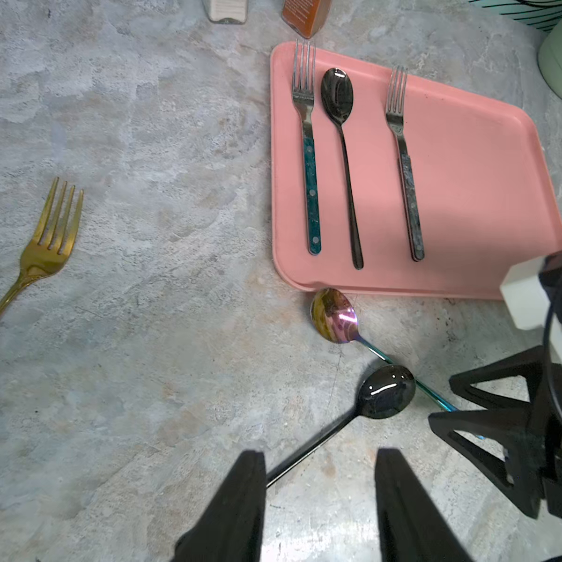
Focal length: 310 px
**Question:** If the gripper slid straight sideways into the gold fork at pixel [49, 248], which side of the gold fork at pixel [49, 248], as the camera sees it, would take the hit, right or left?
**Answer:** right

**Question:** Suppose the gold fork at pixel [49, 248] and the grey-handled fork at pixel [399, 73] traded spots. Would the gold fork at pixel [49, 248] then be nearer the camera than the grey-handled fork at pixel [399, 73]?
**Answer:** no

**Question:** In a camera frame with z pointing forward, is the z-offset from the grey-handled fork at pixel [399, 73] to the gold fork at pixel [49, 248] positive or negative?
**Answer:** negative

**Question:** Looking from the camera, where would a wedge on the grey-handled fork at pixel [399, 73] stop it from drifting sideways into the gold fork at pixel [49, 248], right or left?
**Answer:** left

